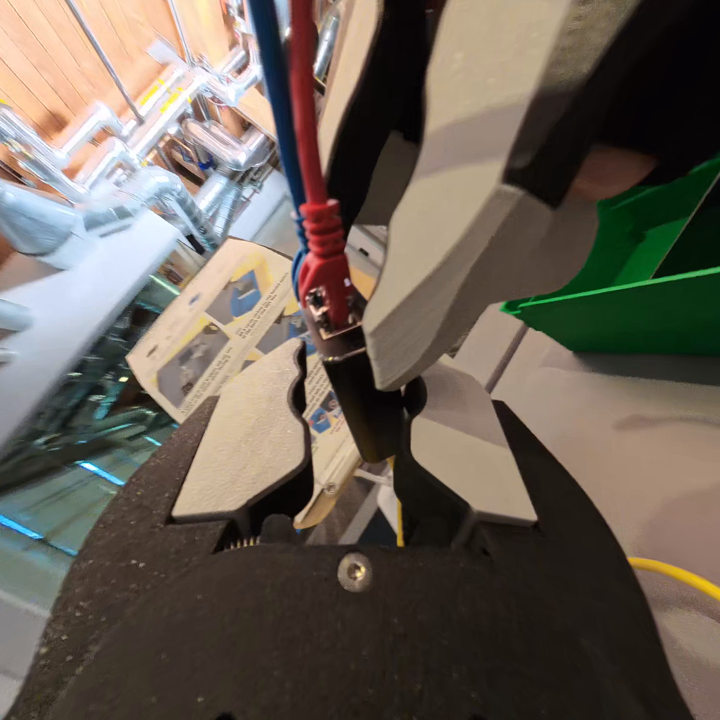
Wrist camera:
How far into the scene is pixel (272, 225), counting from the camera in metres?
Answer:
Around 4.0 m.
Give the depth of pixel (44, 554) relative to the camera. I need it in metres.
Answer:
Estimated at 3.0 m.
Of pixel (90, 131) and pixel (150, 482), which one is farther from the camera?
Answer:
Farther: pixel (90, 131)
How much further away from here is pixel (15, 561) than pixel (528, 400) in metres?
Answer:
2.0 m, approximately.
